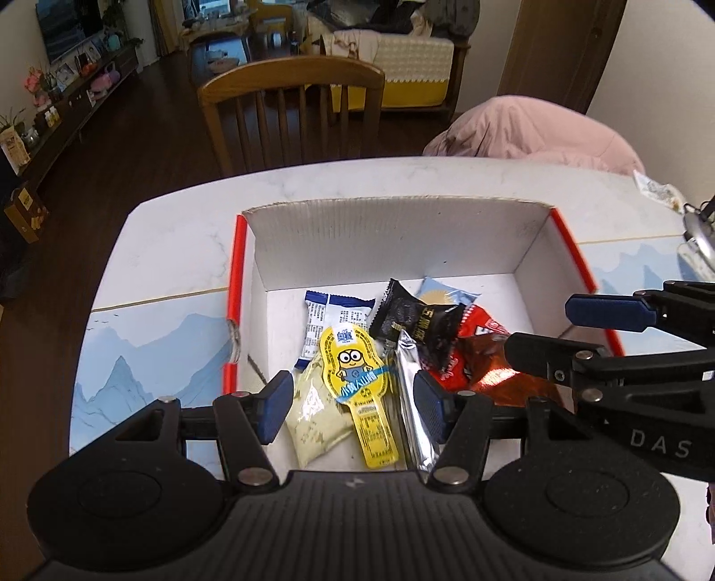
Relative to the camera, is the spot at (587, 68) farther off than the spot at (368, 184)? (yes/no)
Yes

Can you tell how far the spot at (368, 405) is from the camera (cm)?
24.6

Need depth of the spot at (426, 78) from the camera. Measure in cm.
153.8

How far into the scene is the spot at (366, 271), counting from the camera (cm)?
32.0

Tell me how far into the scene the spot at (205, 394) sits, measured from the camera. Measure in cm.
27.0

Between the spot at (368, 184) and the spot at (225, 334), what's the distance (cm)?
26.0

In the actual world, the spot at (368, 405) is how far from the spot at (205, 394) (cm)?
14.6

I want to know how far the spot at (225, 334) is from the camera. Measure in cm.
30.2

